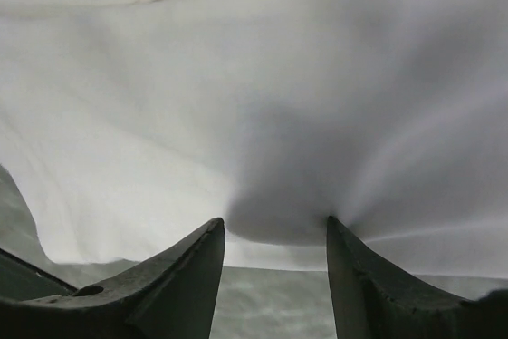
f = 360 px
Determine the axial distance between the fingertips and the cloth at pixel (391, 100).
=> Approx. 0.015 metres.
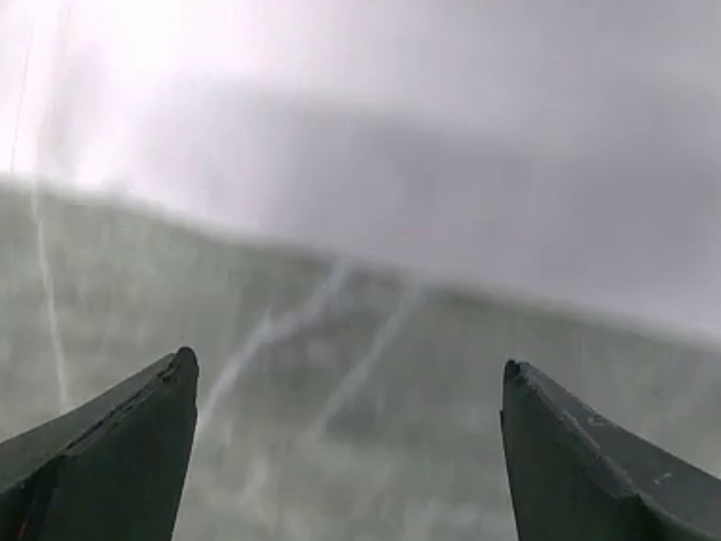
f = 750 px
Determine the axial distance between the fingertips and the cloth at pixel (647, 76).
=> Approx. 0.058 metres.
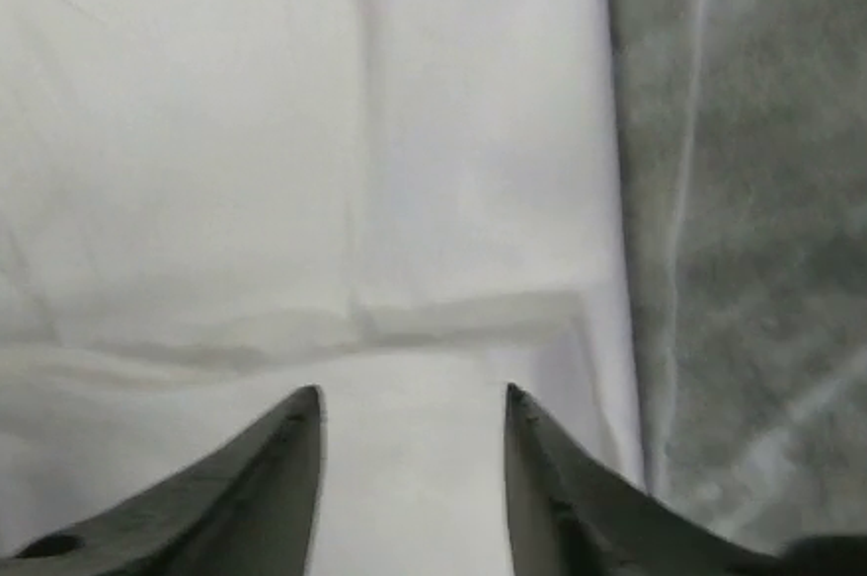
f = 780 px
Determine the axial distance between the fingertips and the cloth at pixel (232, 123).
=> Approx. 0.118 metres.
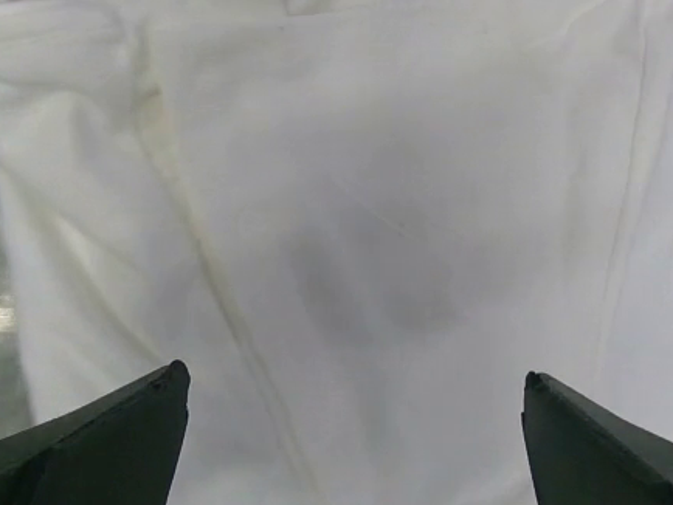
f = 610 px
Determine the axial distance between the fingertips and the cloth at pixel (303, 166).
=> Approx. 0.095 metres.
